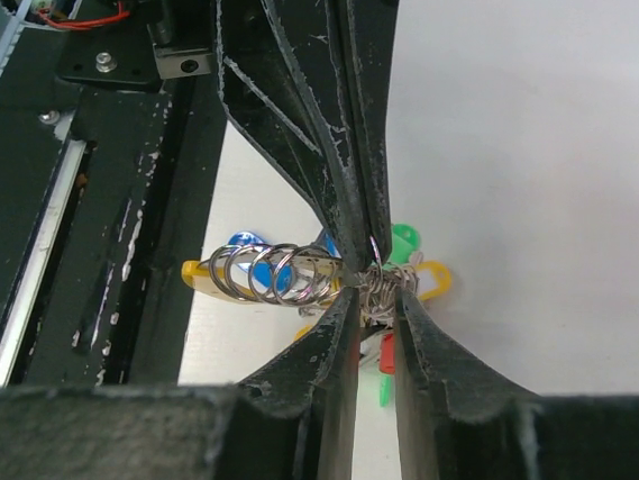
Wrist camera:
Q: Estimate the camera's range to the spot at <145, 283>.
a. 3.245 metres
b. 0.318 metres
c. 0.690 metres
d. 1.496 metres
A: b
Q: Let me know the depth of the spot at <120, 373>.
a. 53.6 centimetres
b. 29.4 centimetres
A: b
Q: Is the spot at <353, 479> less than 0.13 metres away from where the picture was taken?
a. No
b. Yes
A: a
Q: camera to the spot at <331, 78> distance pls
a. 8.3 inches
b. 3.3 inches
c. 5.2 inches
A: c
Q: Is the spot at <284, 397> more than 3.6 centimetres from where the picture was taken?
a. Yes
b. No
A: a
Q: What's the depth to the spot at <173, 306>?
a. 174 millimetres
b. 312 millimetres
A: b
